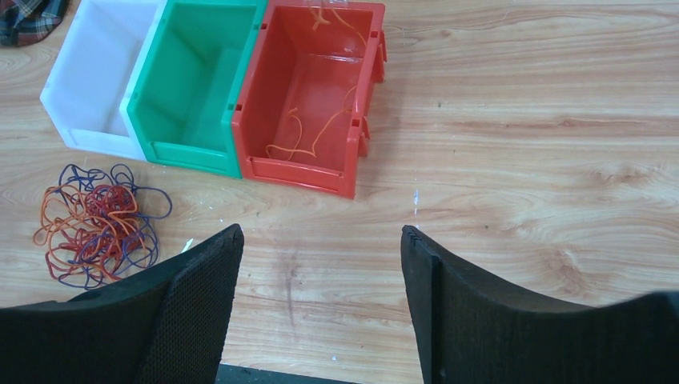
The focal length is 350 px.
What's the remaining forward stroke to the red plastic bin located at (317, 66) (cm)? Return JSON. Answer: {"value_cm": 29.2}
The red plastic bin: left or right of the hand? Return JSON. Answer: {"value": "left"}
